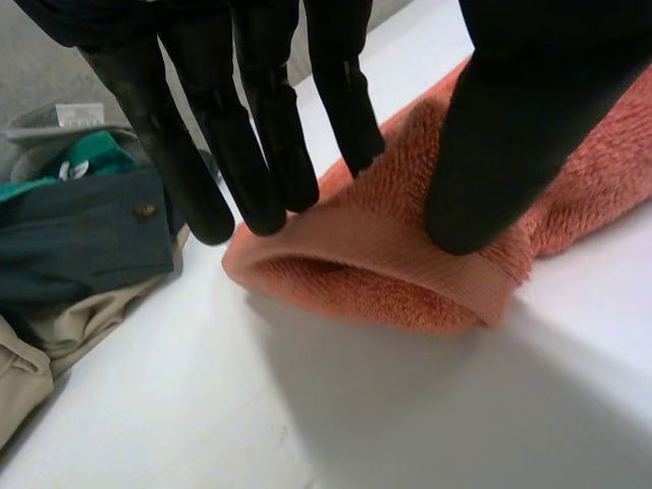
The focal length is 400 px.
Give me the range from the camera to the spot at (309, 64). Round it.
About 65 centimeters.
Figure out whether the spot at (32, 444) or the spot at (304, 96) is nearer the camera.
I'd say the spot at (32, 444).
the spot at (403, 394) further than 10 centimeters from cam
Yes.
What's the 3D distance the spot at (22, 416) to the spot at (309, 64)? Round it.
Roughly 60 centimeters in a straight line.
